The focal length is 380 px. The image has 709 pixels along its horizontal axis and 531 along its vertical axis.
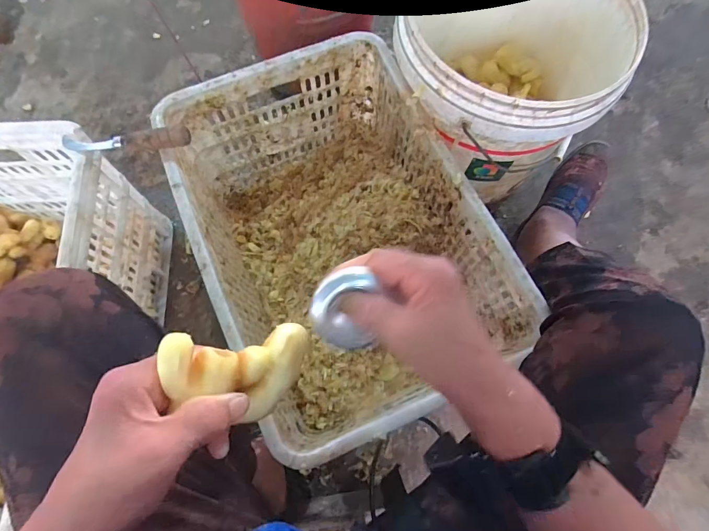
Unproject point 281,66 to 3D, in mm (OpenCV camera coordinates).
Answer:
(-107, -291, 558)

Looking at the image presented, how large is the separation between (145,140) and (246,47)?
510 mm

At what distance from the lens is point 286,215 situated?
72.9 cm

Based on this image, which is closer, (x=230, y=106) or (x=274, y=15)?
(x=230, y=106)

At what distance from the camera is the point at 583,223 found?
815 millimetres

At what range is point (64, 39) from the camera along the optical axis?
0.917 metres

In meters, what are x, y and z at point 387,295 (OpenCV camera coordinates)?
(0.024, 0.022, 0.277)

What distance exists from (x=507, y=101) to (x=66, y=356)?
50.5 centimetres

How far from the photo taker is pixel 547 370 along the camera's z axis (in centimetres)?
36.2

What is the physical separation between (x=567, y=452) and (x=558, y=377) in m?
0.103

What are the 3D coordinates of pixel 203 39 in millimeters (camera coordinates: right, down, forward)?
(-360, -539, 911)

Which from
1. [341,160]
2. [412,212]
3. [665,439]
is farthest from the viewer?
[341,160]

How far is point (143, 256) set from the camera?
2.189 feet

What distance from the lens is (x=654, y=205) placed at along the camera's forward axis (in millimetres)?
834

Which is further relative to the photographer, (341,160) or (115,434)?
(341,160)

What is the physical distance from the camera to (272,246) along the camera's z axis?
2.370 ft

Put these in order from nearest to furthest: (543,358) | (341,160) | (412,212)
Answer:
(543,358)
(412,212)
(341,160)

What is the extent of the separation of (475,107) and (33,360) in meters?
0.503

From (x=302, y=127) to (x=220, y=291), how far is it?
1.226 feet

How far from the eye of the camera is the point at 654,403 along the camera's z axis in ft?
1.006

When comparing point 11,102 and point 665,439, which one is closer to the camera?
point 665,439

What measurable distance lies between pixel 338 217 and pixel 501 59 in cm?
38.7

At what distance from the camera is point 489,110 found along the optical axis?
17.75 inches
